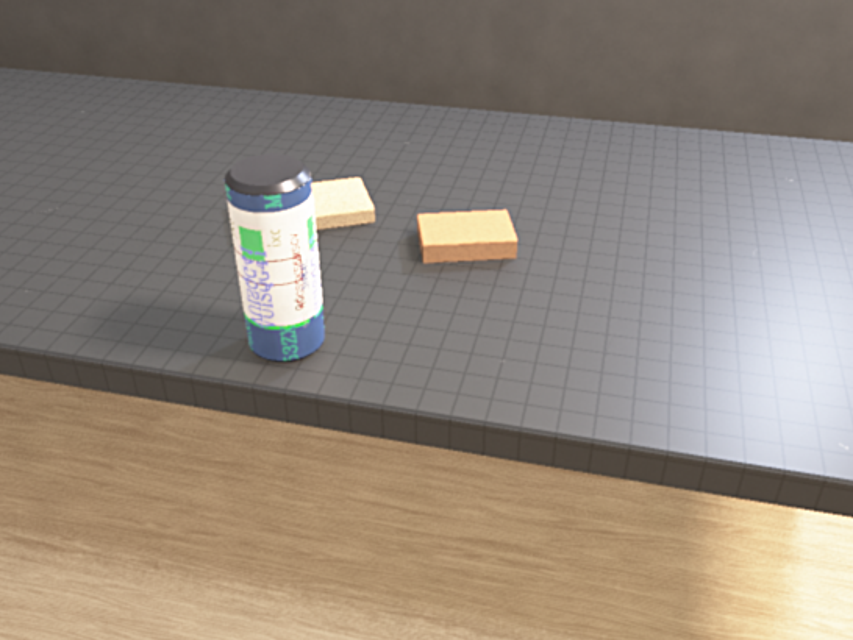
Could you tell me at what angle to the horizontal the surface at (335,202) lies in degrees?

0

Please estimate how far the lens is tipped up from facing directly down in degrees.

55

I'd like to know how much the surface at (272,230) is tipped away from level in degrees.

90

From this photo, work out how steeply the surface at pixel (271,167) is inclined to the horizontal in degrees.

0

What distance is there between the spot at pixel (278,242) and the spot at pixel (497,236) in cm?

22.2

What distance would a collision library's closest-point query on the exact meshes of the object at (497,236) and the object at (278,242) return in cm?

11.7

